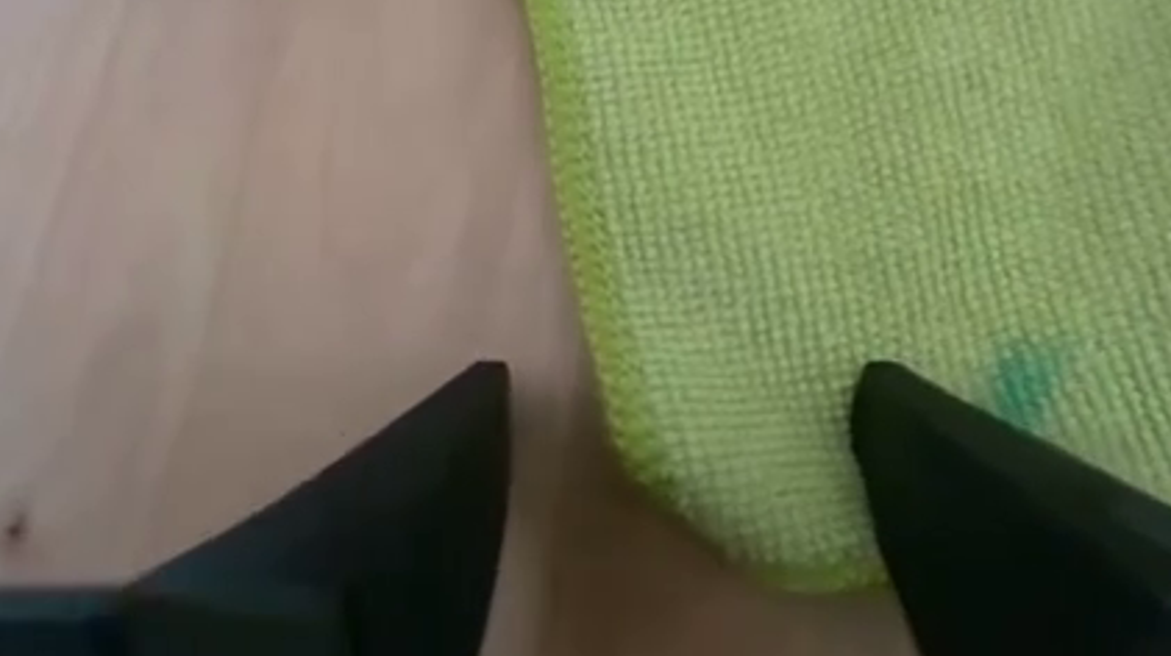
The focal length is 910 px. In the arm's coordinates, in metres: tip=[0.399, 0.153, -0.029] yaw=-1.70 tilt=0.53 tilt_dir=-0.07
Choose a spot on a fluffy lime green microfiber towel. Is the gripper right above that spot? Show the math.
Fluffy lime green microfiber towel: pixel (1022, 37)
Going straight down, the gripper lands at: (692, 427)
Error right in the picture ~ 0.037 m
Error up in the picture ~ 0.043 m
Picture right, in the arm's axes = (cos(yaw), sin(yaw)) = (cos(-1.70), sin(-1.70)) = (-0.129, -0.992)
Picture up, in the arm's axes = (-sin(yaw), cos(yaw)) = (0.992, -0.129)
Move = error right * picture right + error up * picture up = 0.037 * (-0.129, -0.992) + 0.043 * (0.992, -0.129) = (0.038, -0.042) m
Target = tip + move = (0.399, 0.153) + (0.038, -0.042) = (0.437, 0.111) m
Length of the move = sqrt(0.038**2 + (-0.042)**2) = 0.057 m
Lined up (within 0.02 m)? 0.057 >= 0.02, so no
